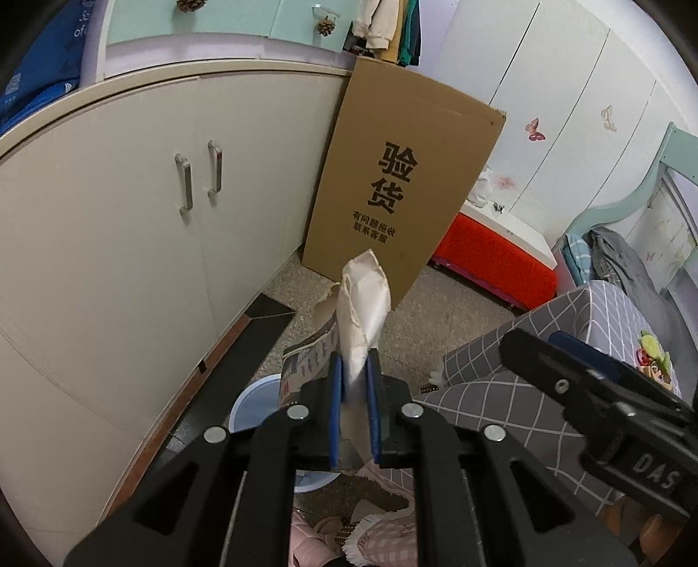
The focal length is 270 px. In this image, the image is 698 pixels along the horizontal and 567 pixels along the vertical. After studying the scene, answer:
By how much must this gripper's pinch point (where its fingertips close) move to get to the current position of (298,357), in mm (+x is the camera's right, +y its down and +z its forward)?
(-31, 5, 24)

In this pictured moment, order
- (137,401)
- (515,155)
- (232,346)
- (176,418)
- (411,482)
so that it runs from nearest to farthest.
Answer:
1. (411,482)
2. (137,401)
3. (176,418)
4. (232,346)
5. (515,155)

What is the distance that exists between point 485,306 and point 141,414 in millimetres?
1481

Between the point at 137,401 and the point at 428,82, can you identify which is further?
the point at 428,82

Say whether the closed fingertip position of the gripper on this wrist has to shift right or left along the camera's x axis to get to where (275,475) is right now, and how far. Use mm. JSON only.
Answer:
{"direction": "left", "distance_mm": 19}

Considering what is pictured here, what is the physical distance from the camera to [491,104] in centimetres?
96.5

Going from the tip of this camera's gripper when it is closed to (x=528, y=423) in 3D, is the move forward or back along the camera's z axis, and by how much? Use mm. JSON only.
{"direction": "forward", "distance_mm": 43}

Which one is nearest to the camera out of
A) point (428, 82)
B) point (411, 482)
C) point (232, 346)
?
point (411, 482)

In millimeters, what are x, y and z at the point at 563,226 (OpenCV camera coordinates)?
(1258, -379, 1189)

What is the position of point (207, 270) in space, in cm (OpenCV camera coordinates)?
(-31.0, -4.3, 51.8)

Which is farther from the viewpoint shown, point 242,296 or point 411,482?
point 242,296

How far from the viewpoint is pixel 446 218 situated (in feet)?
2.536

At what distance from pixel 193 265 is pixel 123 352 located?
221 millimetres

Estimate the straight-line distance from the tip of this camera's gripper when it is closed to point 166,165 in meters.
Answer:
0.365

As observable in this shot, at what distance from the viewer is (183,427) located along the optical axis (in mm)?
579

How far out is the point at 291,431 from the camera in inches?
2.82

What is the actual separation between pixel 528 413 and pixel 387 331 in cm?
83.2

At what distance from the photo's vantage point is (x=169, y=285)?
1.349 ft

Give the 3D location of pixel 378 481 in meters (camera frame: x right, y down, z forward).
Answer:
(0.056, 0.388, 0.442)

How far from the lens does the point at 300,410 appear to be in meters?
0.081

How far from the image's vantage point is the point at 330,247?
1000 mm

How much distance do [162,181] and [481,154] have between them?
0.729 m

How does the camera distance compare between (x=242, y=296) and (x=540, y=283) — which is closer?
(x=242, y=296)

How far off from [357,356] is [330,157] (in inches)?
31.09

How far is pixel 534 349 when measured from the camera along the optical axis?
8.8 centimetres

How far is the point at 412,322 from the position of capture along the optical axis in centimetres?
107.7

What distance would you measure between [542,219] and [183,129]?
5.472 feet
